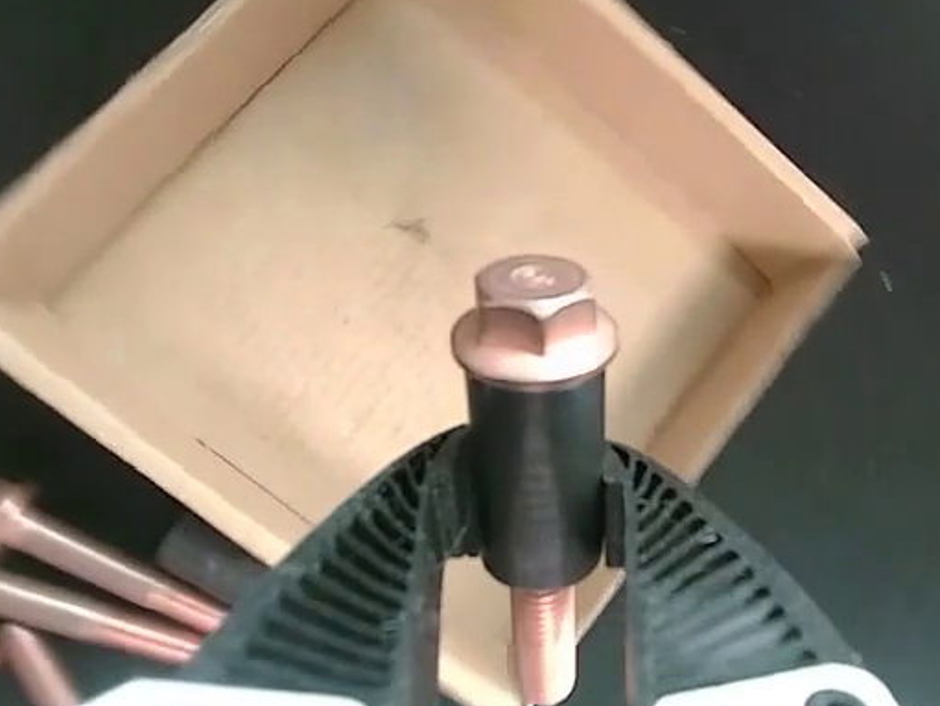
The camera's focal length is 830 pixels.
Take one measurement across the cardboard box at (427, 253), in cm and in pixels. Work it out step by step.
Actual size ≈ 16.0 cm
Edge pixels: (188, 506), (644, 27)
Size in the image = √((644 - 188)² + (506 - 27)²) = 661 px
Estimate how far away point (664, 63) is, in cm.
22.3
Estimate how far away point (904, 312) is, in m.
0.274
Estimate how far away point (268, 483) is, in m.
0.220
